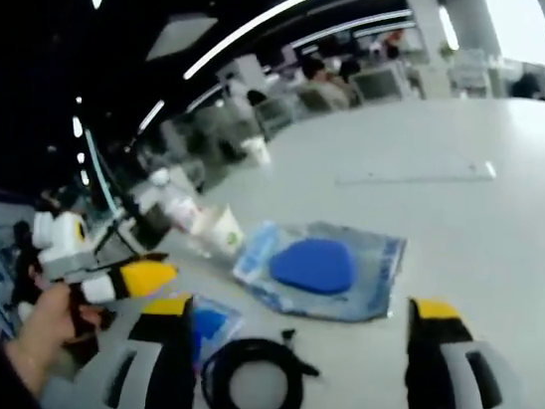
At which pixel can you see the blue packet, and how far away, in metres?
[208,323], 0.212 metres

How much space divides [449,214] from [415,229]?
0.182ft

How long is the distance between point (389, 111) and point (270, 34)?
4794mm

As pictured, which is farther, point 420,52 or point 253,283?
point 420,52

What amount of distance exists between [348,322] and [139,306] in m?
0.40

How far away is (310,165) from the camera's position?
0.50 meters

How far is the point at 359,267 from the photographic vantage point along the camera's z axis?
0.678ft

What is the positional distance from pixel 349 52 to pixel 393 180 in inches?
120.71

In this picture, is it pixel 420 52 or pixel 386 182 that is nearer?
pixel 386 182

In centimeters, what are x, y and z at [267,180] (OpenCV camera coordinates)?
(-1.4, -6.2, 54.7)

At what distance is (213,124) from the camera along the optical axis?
4.32m

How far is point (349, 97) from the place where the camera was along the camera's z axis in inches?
68.68

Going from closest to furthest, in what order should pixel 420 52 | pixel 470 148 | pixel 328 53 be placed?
pixel 470 148 → pixel 328 53 → pixel 420 52

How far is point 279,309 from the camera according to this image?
21.9 centimetres

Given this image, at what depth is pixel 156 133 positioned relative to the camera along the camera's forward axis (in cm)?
419.2

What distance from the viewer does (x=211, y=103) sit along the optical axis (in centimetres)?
439.1

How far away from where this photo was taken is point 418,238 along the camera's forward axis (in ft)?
0.67

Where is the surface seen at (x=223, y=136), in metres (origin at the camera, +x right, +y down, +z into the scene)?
(-1.076, -1.437, 4.291)
